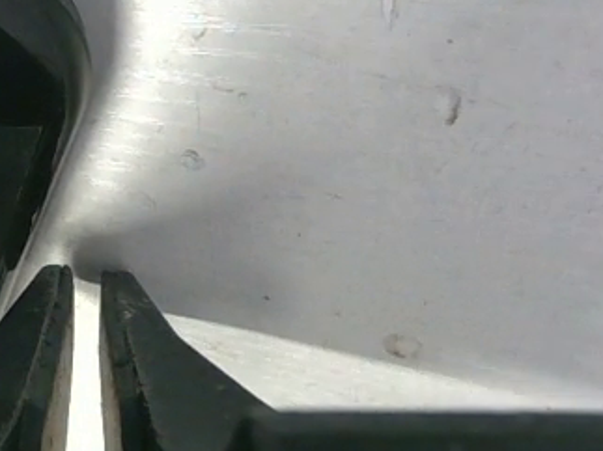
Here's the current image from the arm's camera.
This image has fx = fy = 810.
<question>What distance is the surface at 534,136 from the camera at?
Options: 11 cm | 4 cm | 6 cm | 19 cm</question>
<answer>11 cm</answer>
<question>What is the distance between the camera and the surface at 484,381?
Options: 4 cm | 8 cm | 2 cm | 14 cm</question>
<answer>14 cm</answer>
<question>How much distance lies between the surface at 323,32 and the surface at 213,390, point to point?
Options: 5 cm | 8 cm</question>
<answer>5 cm</answer>
